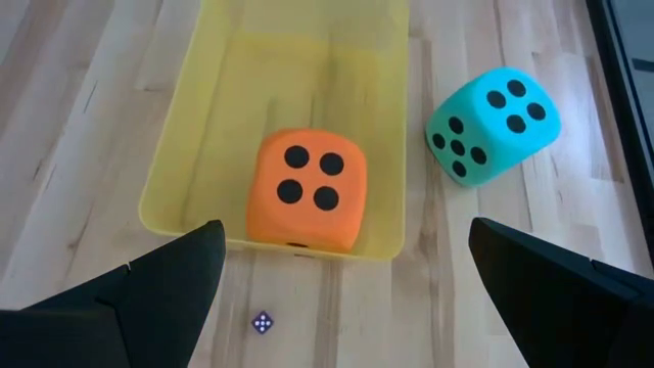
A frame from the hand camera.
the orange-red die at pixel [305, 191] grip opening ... 7.8 cm
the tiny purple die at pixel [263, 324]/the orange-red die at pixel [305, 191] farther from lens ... the tiny purple die
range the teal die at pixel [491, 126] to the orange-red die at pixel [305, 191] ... 16.3 cm
